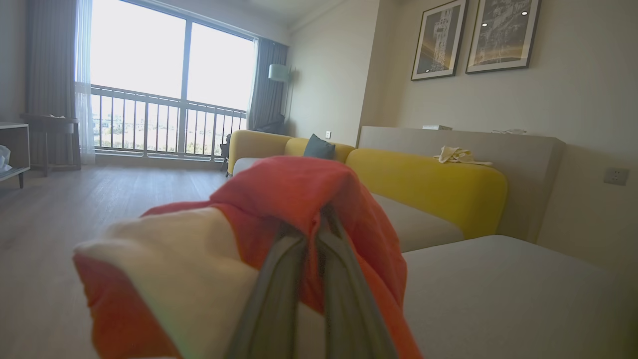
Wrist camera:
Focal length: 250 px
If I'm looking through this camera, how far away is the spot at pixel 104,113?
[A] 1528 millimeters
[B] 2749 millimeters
[B] 2749 millimeters
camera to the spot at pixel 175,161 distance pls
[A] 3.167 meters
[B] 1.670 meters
[A] 3.167 meters
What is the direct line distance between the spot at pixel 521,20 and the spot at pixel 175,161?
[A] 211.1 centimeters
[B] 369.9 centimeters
[B] 369.9 centimeters
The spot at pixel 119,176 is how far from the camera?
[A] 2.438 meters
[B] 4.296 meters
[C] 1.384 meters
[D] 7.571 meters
[A] 2.438 meters
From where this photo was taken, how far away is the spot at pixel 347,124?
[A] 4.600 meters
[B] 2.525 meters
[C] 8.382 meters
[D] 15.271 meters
[B] 2.525 meters
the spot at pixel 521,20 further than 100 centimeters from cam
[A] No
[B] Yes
[B] Yes
